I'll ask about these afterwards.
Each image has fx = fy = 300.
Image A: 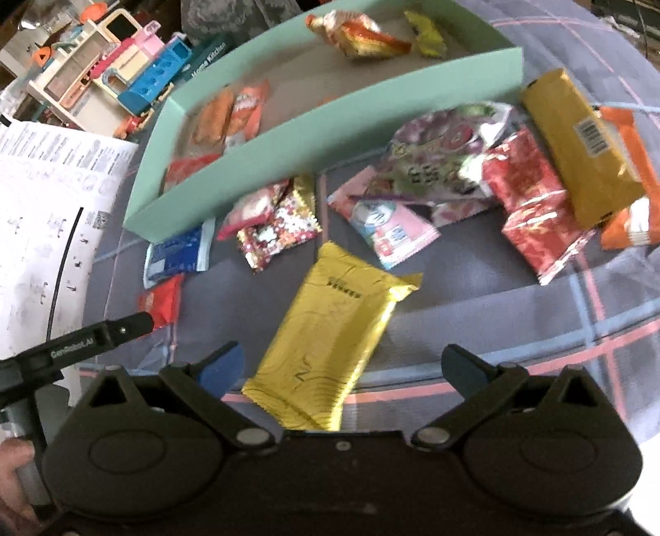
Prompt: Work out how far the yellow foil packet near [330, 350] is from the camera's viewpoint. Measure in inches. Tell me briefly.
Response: Around 6.4 in.

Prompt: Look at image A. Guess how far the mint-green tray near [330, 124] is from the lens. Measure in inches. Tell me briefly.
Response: It's 7.9 in away.

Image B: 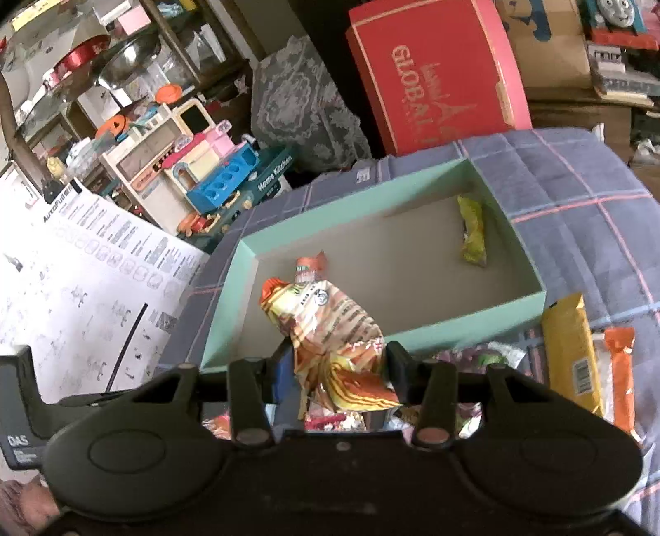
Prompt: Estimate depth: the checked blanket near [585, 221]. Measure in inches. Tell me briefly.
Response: Approximately 11.3 in.

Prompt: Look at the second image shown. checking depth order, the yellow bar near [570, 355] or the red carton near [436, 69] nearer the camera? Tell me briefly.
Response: The yellow bar is closest.

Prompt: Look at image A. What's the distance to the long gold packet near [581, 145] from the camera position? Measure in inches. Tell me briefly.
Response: That's 5.4 in.

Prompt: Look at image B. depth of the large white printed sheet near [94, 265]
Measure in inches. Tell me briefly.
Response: Roughly 21.7 in.

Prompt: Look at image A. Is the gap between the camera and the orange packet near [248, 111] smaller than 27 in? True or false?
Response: True

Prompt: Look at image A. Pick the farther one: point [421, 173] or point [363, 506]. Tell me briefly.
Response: I think point [421, 173].

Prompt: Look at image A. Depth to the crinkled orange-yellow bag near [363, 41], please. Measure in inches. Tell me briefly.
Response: I'd estimate 9.1 in.

